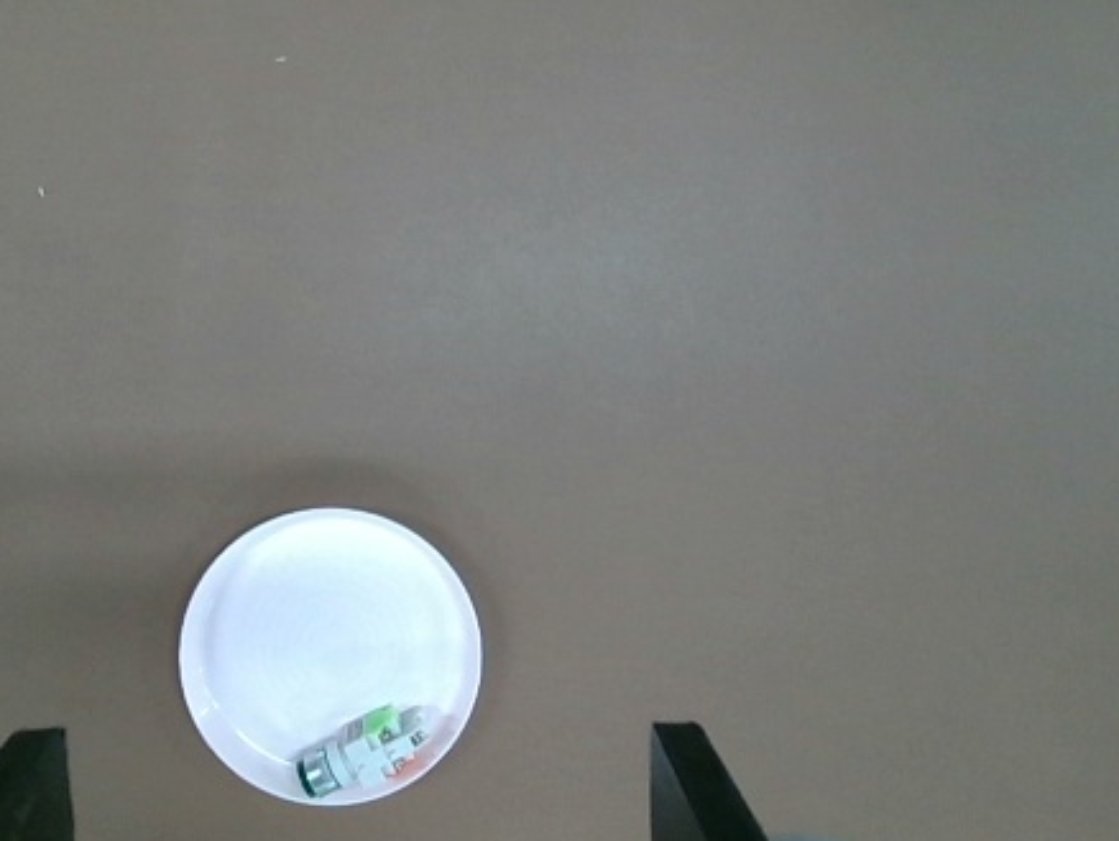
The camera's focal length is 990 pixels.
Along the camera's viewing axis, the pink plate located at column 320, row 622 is 61.7 centimetres out.
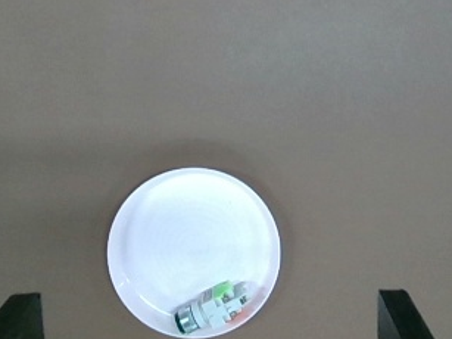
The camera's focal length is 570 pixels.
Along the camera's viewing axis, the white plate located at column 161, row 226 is 61.9 centimetres out.
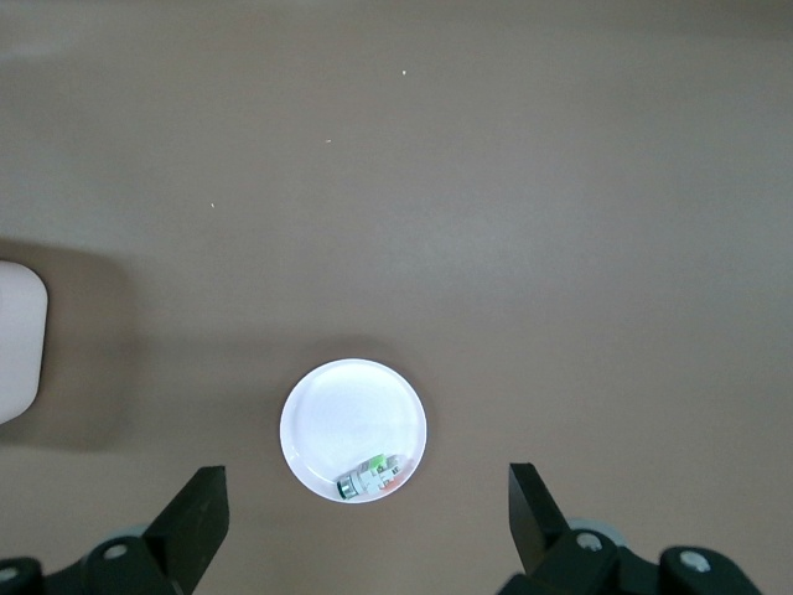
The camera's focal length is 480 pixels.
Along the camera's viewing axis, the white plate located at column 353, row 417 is 61.7 centimetres out.
